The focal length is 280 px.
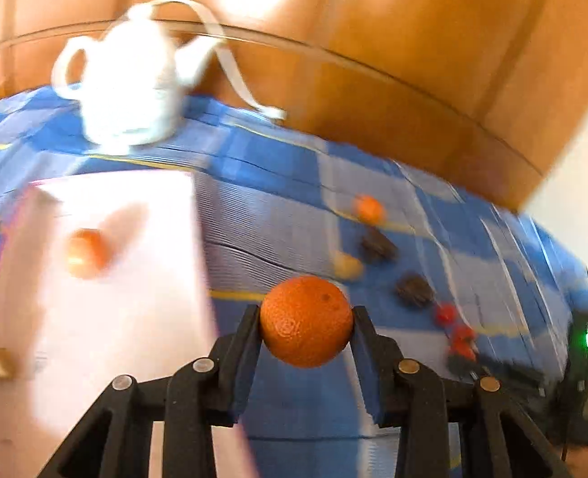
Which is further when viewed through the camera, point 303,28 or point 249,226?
point 303,28

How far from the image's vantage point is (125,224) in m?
0.235

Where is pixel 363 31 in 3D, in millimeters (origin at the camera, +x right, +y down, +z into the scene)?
(117, -363, 375)

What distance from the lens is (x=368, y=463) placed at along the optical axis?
0.497 ft

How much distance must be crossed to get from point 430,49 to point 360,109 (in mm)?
194

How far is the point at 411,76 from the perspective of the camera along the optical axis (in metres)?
0.429

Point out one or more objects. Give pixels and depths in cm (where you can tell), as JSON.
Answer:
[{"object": "pink tray", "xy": [125, 322], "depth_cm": 17.6}, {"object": "blue checked cloth", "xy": [262, 205], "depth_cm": 31.6}, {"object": "small brownish fruit", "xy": [0, 362]}, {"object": "small orange", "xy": [86, 258], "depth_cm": 17.1}]

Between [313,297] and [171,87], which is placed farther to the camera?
[171,87]

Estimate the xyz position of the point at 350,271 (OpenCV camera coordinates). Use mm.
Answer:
(57, 33, 272)

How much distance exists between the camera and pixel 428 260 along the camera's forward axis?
348mm

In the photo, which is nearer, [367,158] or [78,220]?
[78,220]

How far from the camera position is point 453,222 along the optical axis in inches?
17.87

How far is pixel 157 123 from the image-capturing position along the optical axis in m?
0.312

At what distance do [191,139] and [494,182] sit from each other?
72.9cm

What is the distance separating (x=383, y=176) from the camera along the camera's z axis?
47.3 cm

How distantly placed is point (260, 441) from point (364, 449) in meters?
0.079

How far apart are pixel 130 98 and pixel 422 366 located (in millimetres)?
368

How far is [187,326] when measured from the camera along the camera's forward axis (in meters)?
0.192
